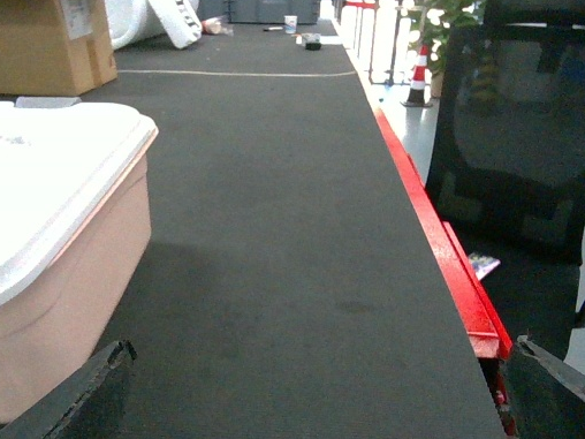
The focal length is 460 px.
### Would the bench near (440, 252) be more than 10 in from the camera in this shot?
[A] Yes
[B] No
A

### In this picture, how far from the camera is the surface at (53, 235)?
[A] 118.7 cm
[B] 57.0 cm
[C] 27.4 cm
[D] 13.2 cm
C

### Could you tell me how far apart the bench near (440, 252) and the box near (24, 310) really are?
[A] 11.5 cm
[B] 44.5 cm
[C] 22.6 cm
B

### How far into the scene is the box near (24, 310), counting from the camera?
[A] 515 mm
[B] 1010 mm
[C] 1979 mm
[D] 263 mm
D

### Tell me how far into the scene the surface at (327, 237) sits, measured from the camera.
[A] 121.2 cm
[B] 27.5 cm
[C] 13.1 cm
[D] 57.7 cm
D

